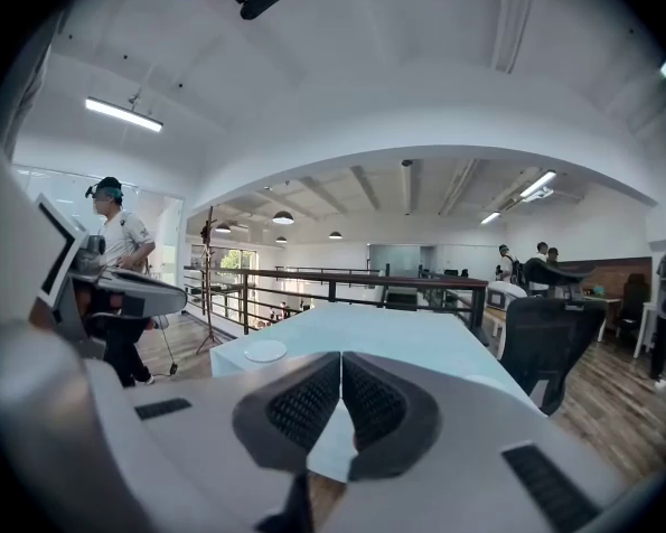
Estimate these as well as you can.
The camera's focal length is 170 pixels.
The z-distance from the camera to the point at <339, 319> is 0.97 metres.
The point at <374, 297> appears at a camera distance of 5.37 metres.
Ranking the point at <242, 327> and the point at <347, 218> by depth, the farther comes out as the point at <347, 218>.
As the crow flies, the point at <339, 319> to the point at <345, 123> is 1.91 metres.
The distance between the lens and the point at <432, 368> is 0.44 metres.
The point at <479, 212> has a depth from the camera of 4.45 metres.
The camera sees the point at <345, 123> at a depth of 1.48 metres.
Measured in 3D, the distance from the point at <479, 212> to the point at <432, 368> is 6.51 metres.
